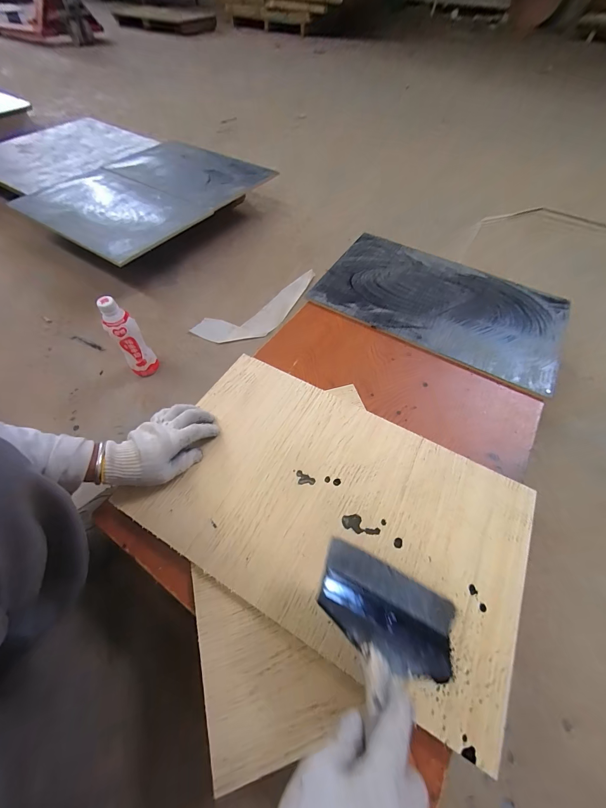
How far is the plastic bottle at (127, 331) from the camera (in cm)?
67.9
